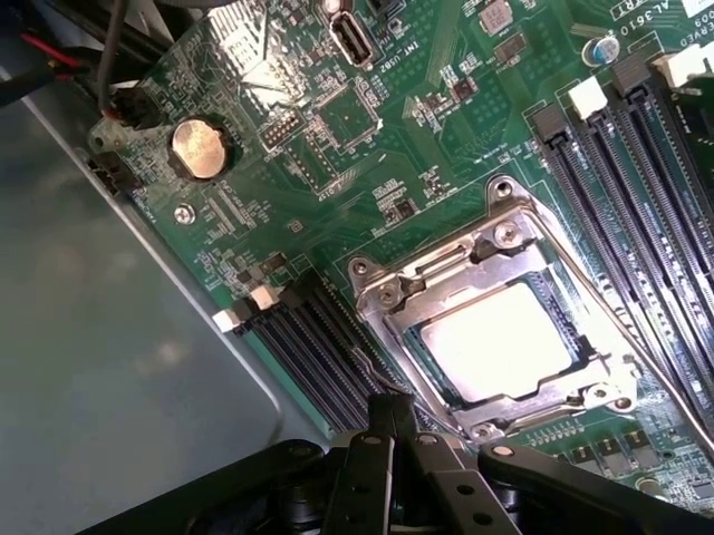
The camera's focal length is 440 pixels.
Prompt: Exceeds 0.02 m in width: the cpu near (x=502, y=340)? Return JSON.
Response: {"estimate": true}

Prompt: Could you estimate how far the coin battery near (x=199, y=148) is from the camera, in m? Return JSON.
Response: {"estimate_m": 0.151}

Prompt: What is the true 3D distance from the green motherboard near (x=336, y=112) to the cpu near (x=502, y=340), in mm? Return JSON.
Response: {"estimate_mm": 96}

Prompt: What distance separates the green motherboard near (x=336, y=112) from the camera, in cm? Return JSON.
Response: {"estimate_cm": 14.1}

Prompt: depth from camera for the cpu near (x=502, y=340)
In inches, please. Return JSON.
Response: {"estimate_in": 6.1}

